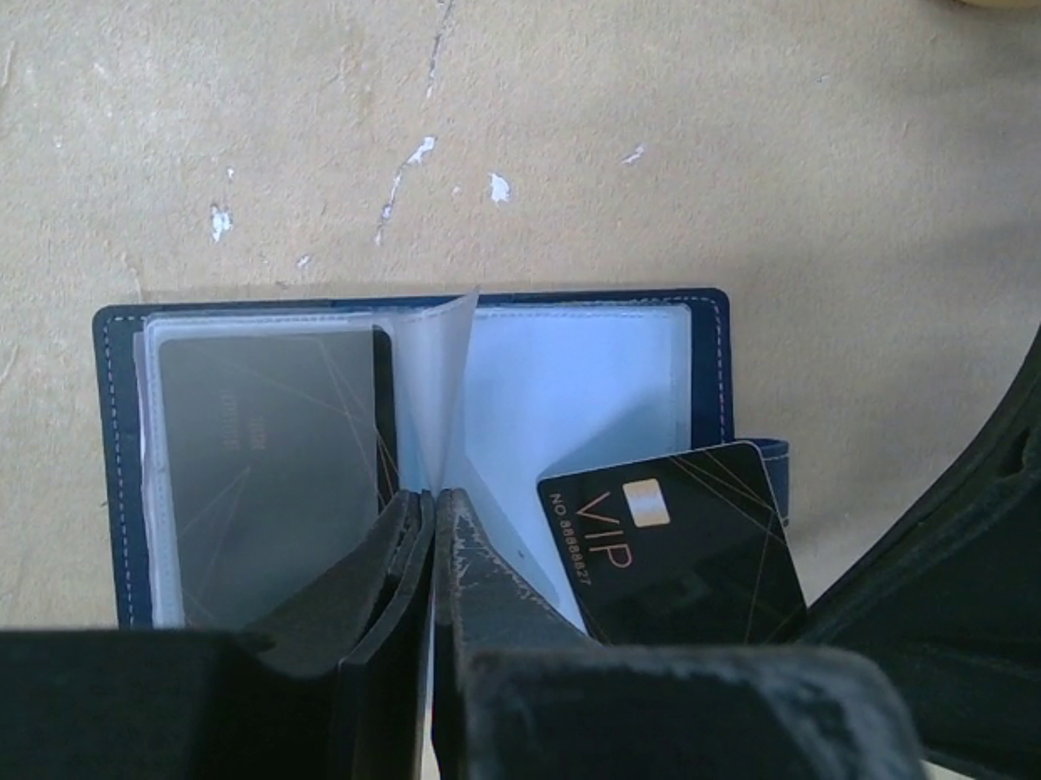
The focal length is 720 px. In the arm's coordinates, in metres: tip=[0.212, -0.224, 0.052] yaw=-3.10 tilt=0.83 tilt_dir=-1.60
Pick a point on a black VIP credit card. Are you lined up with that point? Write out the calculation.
Black VIP credit card: pixel (666, 524)
Where the gripper would land if lowered straight down: (429, 480)
Gap right in the image: about 0.052 m
Gap up in the image: about -0.006 m
Image right, in the arm's axes = (cos(yaw), sin(yaw)) = (cos(-3.10), sin(-3.10)) = (-0.999, -0.042)
Image up, in the arm's axes = (-sin(yaw), cos(yaw)) = (0.042, -0.999)
Move = gap right * image right + gap up * image up = 0.052 * (-0.999, -0.042) + (-0.006) * (0.042, -0.999) = (-0.052, 0.004) m
Target = tip + move = (0.212, -0.224) + (-0.052, 0.004) = (0.160, -0.220) m
Length of the move = sqrt((-0.052)^2 + 0.004^2) = 0.052 m
Lined up (within 0.02 m)? 0.052 >= 0.02, so no
